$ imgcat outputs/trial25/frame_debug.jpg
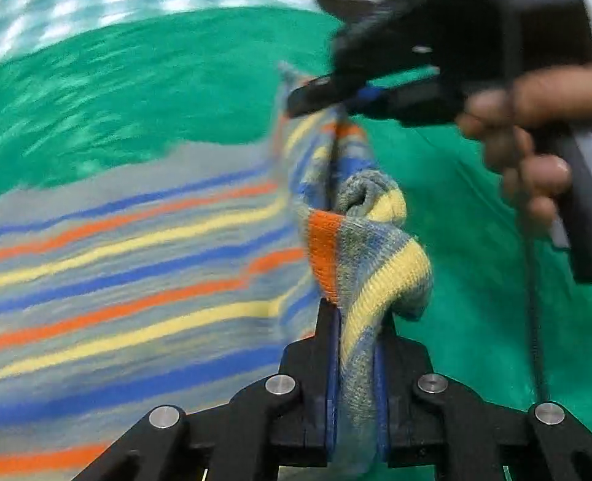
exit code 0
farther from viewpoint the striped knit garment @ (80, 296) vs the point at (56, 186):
the point at (56, 186)
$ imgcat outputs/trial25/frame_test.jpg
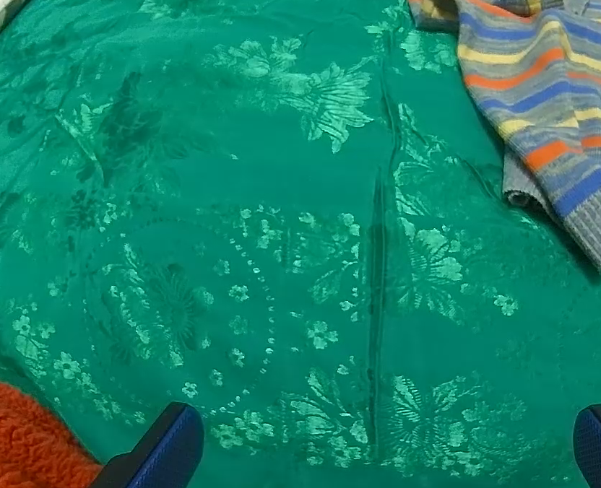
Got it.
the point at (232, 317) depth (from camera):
193 millimeters
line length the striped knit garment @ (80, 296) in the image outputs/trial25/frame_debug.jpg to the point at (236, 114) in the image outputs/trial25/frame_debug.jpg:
268 millimeters
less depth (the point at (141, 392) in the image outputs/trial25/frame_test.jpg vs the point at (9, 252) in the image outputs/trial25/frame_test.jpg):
the point at (141, 392) in the image outputs/trial25/frame_test.jpg
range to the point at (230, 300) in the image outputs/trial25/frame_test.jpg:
196 millimeters
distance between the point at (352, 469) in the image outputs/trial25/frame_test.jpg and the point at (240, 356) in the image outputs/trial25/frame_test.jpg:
66 millimeters
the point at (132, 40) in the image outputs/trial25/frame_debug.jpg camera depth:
615 millimeters
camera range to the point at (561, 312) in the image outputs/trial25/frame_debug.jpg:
218 millimeters
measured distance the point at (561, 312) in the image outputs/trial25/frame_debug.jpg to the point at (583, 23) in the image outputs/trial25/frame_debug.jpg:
200 millimeters
